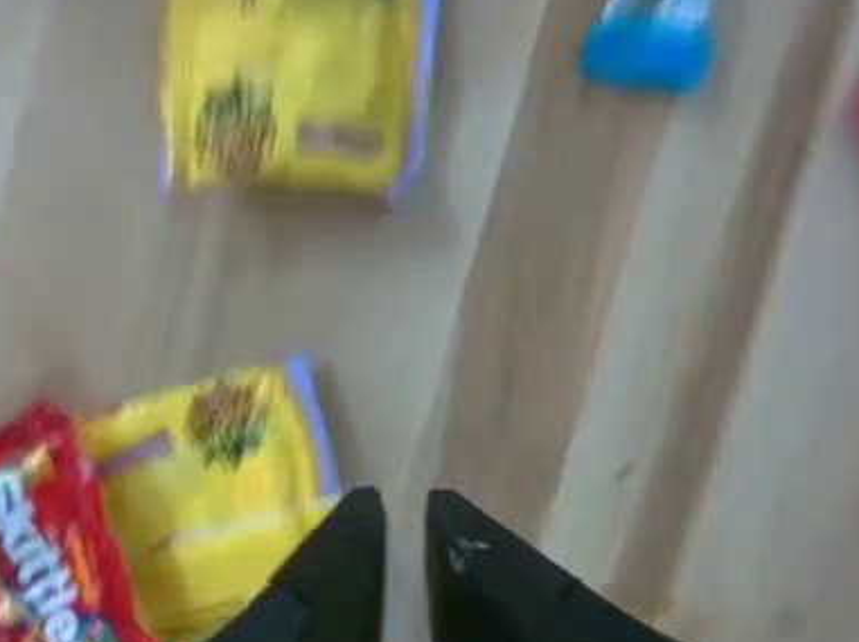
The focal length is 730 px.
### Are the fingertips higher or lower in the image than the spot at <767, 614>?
higher

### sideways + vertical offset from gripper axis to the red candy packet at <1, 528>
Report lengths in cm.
10.2 centimeters left; 4.3 centimeters down

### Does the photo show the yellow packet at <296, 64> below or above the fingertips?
above

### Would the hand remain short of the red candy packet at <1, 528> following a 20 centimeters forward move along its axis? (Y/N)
N

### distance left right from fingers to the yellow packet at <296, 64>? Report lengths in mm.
22 millimeters left

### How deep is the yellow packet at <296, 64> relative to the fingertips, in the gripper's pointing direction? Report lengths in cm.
10.7 centimeters

